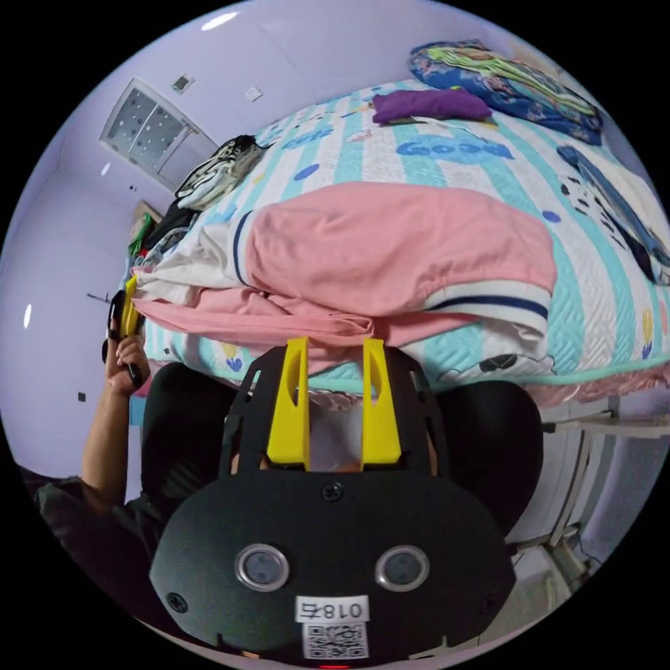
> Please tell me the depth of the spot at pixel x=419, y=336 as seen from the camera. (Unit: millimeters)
159 mm
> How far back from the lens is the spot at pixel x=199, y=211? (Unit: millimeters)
540 mm
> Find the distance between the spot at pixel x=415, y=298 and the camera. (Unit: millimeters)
123 mm
